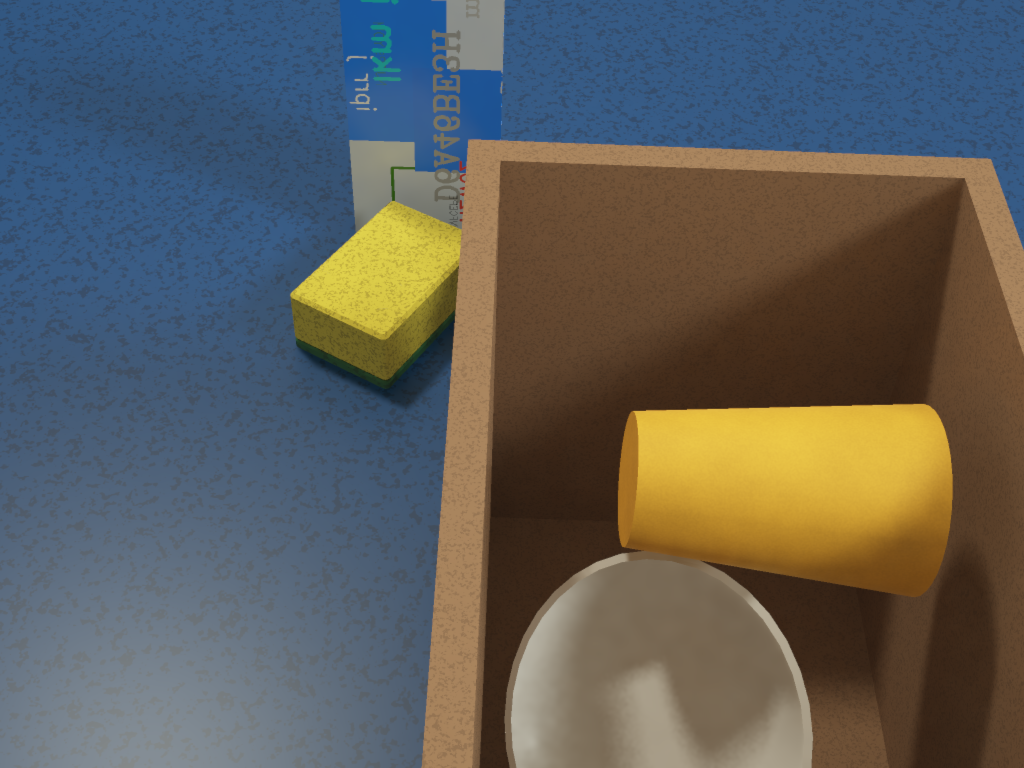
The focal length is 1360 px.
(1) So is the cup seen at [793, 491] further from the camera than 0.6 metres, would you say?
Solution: No.
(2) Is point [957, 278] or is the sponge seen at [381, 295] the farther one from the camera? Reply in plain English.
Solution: Of point [957, 278] and the sponge seen at [381, 295], the one with the larger depth is the sponge seen at [381, 295].
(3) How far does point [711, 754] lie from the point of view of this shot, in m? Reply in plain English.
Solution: Looking through the camera, point [711, 754] is about 0.486 metres away.
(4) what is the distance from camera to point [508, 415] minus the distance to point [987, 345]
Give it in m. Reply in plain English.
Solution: Along the optical axis, point [508, 415] is offset behind point [987, 345] by 0.133 metres.
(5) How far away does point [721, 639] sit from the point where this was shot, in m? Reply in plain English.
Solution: From the viewpoint of this photo, point [721, 639] is 0.489 metres away.
